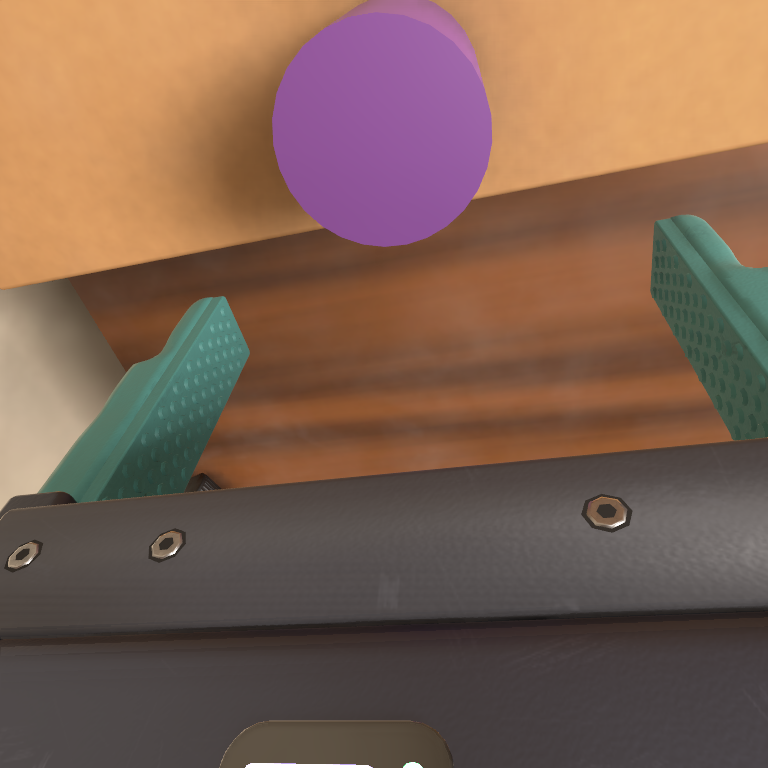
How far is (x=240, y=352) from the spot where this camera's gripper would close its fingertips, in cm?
5.6

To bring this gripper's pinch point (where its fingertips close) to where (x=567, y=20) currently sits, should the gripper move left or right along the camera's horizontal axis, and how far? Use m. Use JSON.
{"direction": "right", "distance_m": 0.033}

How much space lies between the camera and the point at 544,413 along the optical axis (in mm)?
299

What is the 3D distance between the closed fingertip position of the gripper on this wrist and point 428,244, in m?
0.10

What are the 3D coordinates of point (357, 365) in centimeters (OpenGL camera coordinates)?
(-1.4, 1.0, -29.0)

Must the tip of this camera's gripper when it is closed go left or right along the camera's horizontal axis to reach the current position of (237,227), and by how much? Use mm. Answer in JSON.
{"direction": "left", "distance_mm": 59}

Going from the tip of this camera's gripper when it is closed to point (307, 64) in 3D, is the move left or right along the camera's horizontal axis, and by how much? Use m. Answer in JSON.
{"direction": "left", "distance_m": 0.026}

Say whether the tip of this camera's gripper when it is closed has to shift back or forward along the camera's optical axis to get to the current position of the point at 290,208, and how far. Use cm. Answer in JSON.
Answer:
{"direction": "forward", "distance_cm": 2.4}

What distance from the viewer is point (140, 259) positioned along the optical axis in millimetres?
190

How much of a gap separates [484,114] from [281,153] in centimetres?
4.1

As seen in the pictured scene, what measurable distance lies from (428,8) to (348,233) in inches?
2.03

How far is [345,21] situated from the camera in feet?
0.33

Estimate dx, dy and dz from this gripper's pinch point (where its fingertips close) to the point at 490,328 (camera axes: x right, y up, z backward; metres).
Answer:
(0.039, 0.002, -0.120)

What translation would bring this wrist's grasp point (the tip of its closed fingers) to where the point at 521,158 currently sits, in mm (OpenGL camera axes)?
(27, 40, -9)

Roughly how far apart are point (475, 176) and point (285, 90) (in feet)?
0.13

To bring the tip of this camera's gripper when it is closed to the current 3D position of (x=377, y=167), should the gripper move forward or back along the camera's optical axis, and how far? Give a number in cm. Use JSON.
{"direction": "back", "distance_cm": 3.6}

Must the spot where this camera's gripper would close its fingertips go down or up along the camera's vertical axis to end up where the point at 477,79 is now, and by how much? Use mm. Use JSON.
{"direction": "up", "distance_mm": 32}

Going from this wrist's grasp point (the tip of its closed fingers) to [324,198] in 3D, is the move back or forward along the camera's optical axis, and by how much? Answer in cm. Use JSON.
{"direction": "back", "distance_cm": 3.0}

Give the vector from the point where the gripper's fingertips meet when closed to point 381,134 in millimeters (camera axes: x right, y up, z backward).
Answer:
(-12, 25, 40)

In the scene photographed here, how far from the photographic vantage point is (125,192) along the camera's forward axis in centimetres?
17.6
